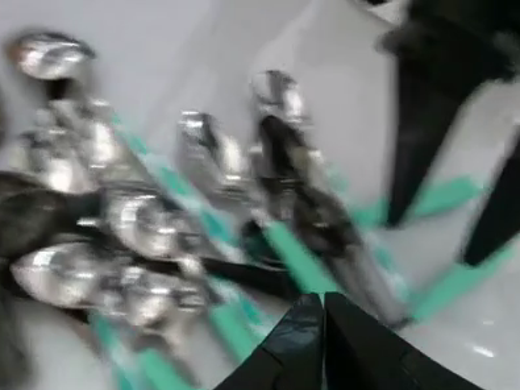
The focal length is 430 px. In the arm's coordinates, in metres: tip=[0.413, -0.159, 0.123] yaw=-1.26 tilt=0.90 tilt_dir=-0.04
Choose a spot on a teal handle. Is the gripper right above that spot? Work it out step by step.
Teal handle: at (315, 281)
Going straight down, the gripper lands at: (200, 383)
Offset right in the image ~ 0.054 m
Offset up in the image ~ 0.053 m
Image right, in the arm's axes = (cos(yaw), sin(yaw)) = (cos(-1.26), sin(-1.26)) = (0.306, -0.952)
Image up, in the arm's axes = (-sin(yaw), cos(yaw)) = (0.952, 0.306)
Move = offset right * image right + offset up * image up = 0.054 * (0.306, -0.952) + 0.053 * (0.952, 0.306) = (0.067, -0.035) m
Goal = tip + move = (0.413, -0.159) + (0.067, -0.035) = (0.480, -0.194) m
Distance to move = sqrt(0.067**2 + (-0.035)**2) = 0.076 m
Lined up (within 0.02 m)? 0.076 >= 0.02, so no
